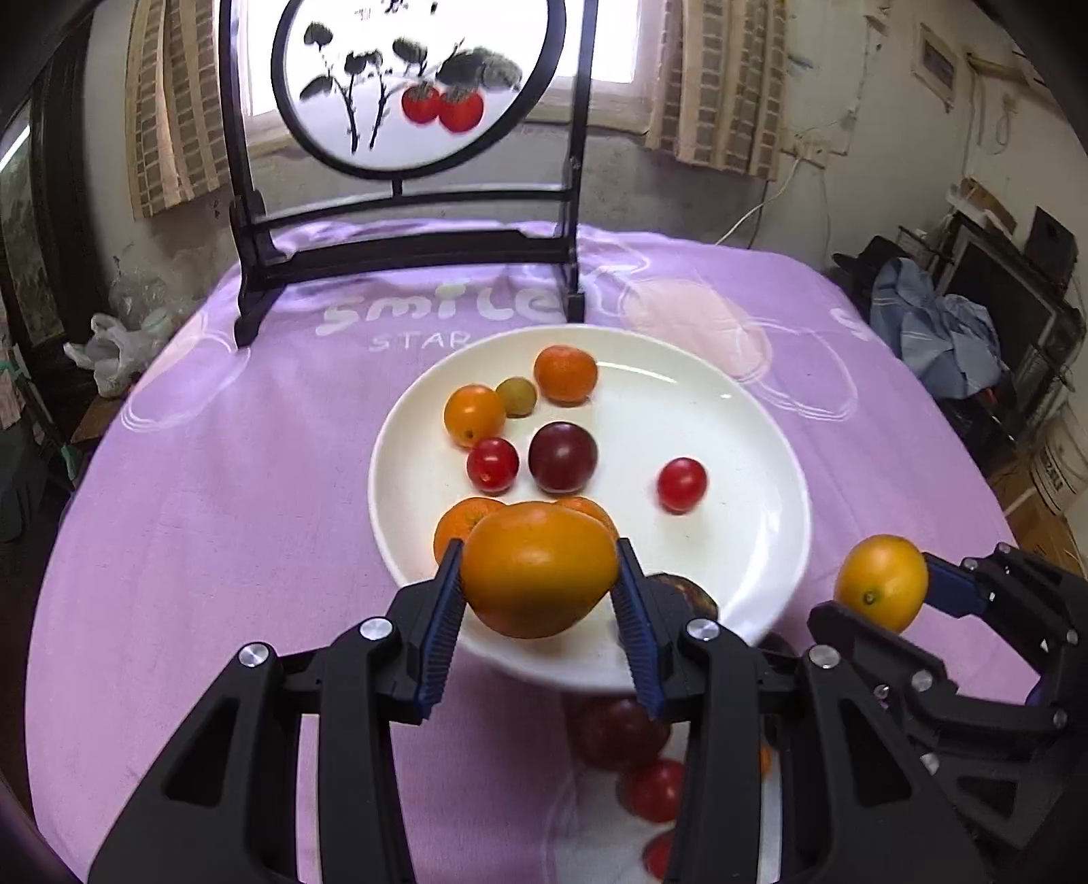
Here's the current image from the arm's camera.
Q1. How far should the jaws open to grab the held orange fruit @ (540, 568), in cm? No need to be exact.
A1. Roughly 4 centimetres.

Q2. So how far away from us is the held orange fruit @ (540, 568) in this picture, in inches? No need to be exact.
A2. Roughly 4 inches.

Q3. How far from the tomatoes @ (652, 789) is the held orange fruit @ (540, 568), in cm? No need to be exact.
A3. Somewhere around 12 centimetres.

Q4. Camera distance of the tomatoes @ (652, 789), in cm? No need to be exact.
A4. Roughly 12 centimetres.

